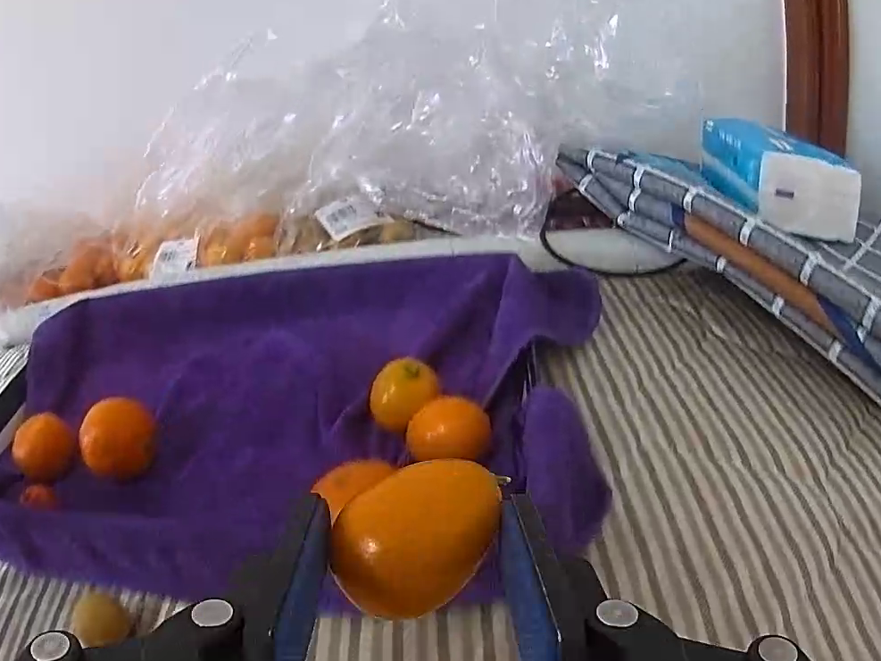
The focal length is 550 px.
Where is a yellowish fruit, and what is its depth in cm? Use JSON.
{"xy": [415, 536], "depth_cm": 11.2}
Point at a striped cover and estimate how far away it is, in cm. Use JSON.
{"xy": [842, 564], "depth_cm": 16.1}
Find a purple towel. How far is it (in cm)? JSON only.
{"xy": [252, 371], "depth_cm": 31.8}
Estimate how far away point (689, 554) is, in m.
0.187
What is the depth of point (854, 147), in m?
0.403
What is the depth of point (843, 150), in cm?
42.1
